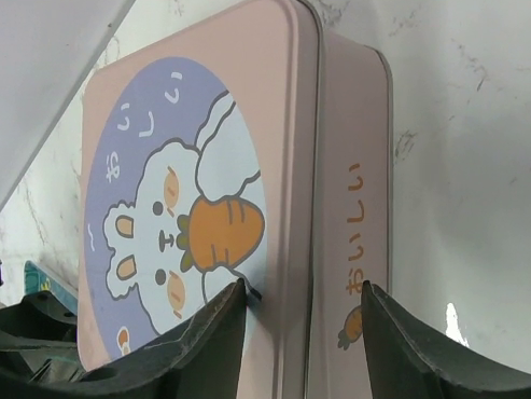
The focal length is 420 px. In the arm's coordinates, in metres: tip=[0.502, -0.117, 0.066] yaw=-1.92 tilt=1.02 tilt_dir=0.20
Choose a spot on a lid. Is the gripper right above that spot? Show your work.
Lid: pixel (36, 37)
Spot straight below the gripper: (302, 293)
Offset right in the image ~ -0.320 m
Offset up in the image ~ 0.183 m
Image right, in the arm's axes = (cos(yaw), sin(yaw)) = (cos(-1.92), sin(-1.92)) = (-0.342, -0.940)
Image up, in the arm's axes = (-sin(yaw), cos(yaw)) = (0.940, -0.342)
Move = offset right * image right + offset up * image up = -0.320 * (-0.342, -0.940) + 0.183 * (0.940, -0.342) = (0.281, 0.238) m
Goal = tip + move = (0.502, -0.117) + (0.281, 0.238) = (0.783, 0.121) m
Length of the move = sqrt(0.281**2 + 0.238**2) = 0.368 m
Lined up (within 0.02 m)? 0.368 >= 0.02, so no
